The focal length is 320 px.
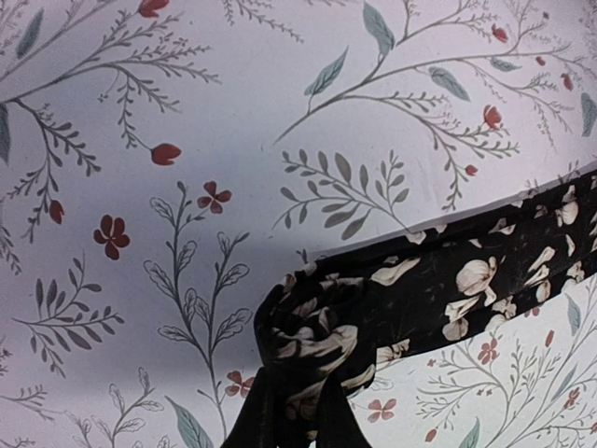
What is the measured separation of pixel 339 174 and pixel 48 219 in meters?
0.126

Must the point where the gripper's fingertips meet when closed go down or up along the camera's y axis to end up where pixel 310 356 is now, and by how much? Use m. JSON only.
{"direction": "up", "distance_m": 0.017}

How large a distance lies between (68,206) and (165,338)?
0.226ft

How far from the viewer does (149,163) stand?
4.48 inches

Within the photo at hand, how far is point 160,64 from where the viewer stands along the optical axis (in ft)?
0.374

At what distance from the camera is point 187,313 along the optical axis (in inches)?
4.52

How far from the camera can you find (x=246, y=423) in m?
0.061

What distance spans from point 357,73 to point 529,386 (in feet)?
0.606

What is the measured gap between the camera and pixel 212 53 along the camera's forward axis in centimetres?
11.5

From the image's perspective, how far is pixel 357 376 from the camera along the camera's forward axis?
0.098 meters

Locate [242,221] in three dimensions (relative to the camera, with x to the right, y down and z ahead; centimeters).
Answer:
(-1.9, 0.1, 11.6)

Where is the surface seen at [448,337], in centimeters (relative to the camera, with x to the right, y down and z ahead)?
(6.5, 5.0, 11.9)

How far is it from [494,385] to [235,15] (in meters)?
0.214

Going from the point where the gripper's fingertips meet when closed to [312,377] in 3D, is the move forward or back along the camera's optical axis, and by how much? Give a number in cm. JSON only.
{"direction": "back", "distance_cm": 1.7}

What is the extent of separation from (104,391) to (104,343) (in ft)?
0.084

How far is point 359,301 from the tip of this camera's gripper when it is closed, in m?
0.033

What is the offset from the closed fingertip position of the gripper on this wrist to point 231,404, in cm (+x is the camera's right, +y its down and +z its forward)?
(-2.7, 2.5, 2.2)

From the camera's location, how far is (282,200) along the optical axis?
11.7 cm

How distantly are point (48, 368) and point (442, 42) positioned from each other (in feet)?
0.800

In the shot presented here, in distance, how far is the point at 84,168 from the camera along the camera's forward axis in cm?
11.2

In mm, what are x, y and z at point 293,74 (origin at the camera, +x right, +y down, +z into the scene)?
(-1, -58, 118)

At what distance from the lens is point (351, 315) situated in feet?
0.297
